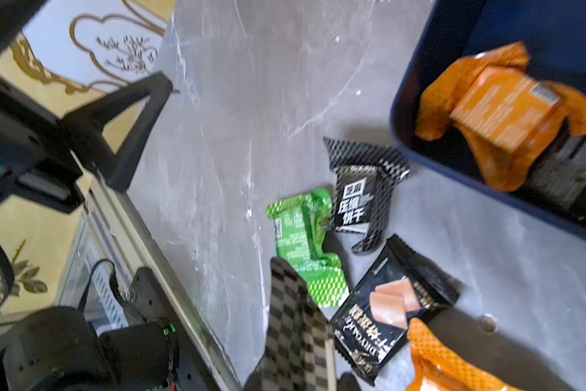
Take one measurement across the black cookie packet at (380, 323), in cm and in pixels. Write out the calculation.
Real size ≈ 8.1 cm
Endpoints: (350, 363), (429, 260)
Size in the image = √((429 − 350)² + (363 − 260)²) = 130 px
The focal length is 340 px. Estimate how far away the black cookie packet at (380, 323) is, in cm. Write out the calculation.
Depth = focal length × real size / size in the image = 340 × 8.1 / 130 = 21.2 cm
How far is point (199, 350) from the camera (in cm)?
34.7
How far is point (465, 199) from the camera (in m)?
0.21
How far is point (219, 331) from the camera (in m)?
0.34
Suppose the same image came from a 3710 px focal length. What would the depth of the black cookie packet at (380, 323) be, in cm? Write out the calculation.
Depth = focal length × real size / size in the image = 3710 × 8.1 / 130 = 231.2 cm
